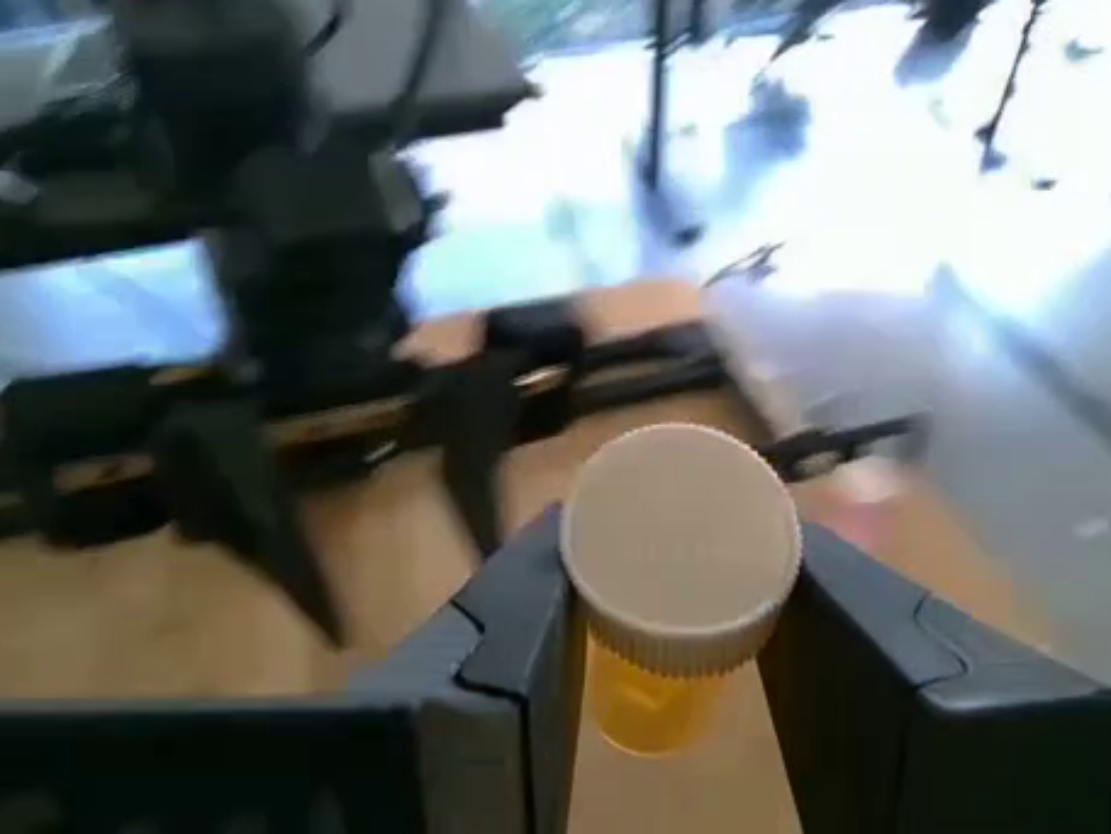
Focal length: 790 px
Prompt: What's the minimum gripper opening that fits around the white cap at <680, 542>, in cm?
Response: 2.5 cm

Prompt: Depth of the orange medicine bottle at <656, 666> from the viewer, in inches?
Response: 3.3 in

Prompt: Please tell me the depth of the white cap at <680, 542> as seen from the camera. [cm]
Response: 8.3 cm

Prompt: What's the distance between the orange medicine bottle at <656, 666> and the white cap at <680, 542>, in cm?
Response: 1.4 cm

